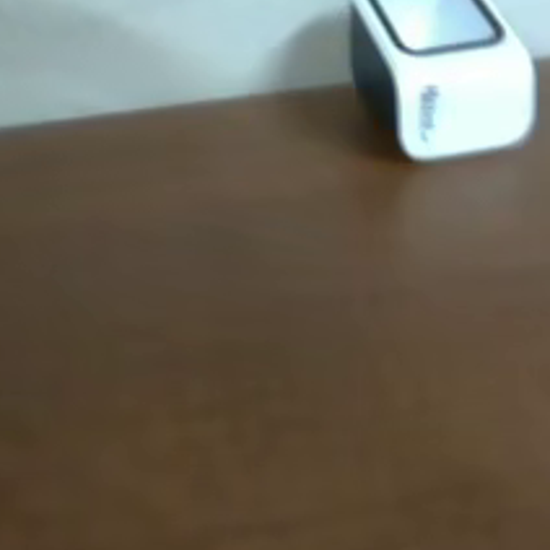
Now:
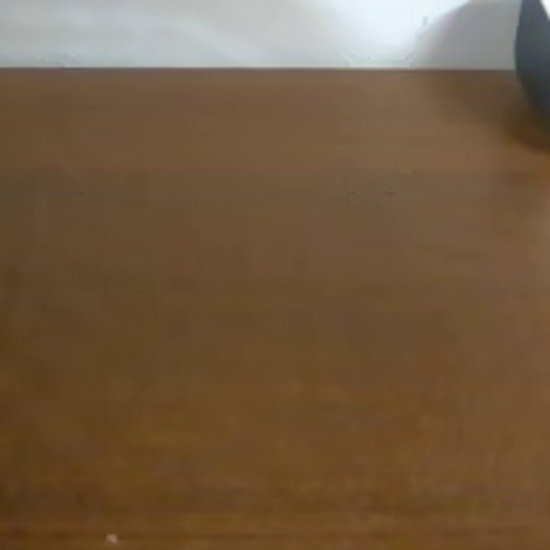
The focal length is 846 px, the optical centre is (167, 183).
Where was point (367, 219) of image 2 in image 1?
[228, 251]
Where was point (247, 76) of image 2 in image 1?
[109, 122]
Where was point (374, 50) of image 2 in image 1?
[225, 81]
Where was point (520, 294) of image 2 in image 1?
[371, 303]
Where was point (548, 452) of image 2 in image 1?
[402, 452]
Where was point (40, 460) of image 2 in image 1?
out of view
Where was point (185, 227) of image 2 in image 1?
[57, 285]
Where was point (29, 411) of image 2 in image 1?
out of view
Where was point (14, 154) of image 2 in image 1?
out of view
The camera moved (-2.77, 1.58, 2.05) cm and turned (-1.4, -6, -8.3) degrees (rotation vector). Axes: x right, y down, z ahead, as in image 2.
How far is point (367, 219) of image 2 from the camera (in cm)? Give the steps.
In image 1: (228, 251)
Lens distortion: small
Without the rotation = (228, 251) rotated by (1.4, 6, 8.3) degrees = (308, 246)
Parallax in x = 308 - 367 = -59 px
Pixels from centre = 308 - 167 = 141 px
Depth = (focal length × move right - pixels from centre × move ahead) / parallax = (846 × (-2.77) - 141 × 2.05) / (-59) = (-2343.42 - 289.05) / (-59) = -2632.47 / (-59) = 44.6 cm
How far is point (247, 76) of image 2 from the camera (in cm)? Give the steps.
In image 1: (109, 122)
Lens distortion: small
Without the rotation = (109, 122) rotated by (1.4, 6, 8.3) degrees = (208, 100)
Parallax in x = 208 - 247 = -39 px
Pixels from centre = 208 - 167 = 41 px
Depth = (focal length × move right - pixels from centre × move ahead) / parallax = (846 × (-2.77) - 41 × 2.05) / (-39) = (-2343.42 - 84.05) / (-39) = -2427.47 / (-39) = 62.2 cm
